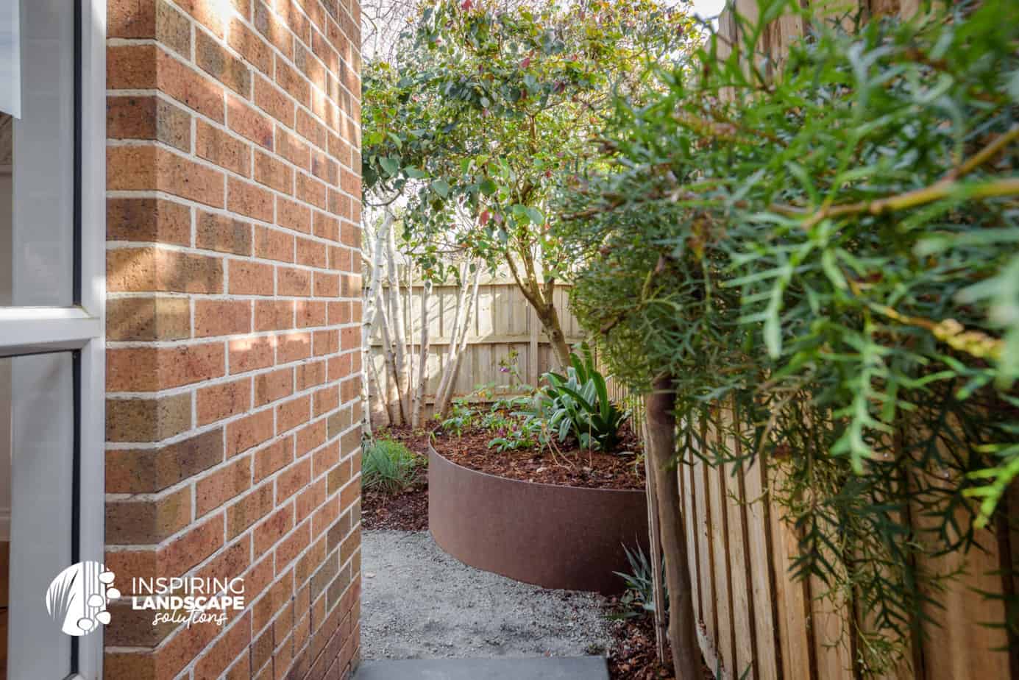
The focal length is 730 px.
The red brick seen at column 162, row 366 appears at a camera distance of 1.30 m.
